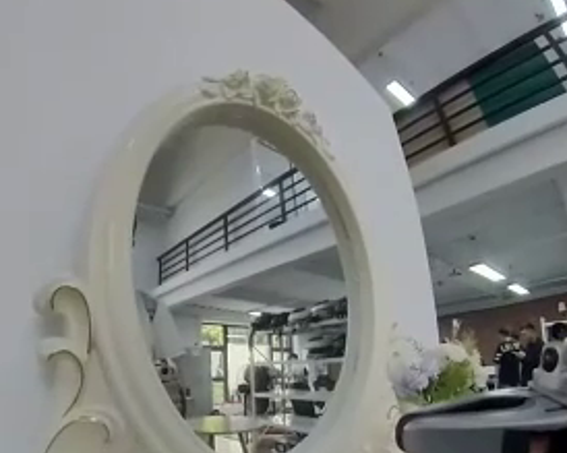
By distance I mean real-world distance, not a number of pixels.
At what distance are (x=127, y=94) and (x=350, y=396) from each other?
61.7 cm

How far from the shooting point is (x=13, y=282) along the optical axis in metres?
0.241

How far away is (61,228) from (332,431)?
503mm

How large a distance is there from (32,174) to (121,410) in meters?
0.285

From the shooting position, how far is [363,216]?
0.681 m

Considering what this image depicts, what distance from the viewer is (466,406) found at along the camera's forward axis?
19.1 centimetres

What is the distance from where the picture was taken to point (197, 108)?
0.462 metres

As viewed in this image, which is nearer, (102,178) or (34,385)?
(34,385)

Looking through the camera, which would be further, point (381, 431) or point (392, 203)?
point (392, 203)

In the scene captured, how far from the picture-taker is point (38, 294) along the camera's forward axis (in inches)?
9.68

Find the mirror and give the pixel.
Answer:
(247, 292)

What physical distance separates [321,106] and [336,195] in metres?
0.280

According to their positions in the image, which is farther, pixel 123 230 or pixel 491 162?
pixel 491 162

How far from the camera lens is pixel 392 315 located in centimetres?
63.1

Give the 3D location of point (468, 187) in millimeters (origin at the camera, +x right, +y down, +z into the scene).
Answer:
(1621, -393, 2692)

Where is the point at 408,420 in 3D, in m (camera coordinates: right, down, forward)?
(0.086, 0.119, 0.173)

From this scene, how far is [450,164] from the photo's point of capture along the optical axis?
2797mm

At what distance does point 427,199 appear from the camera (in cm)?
303.1
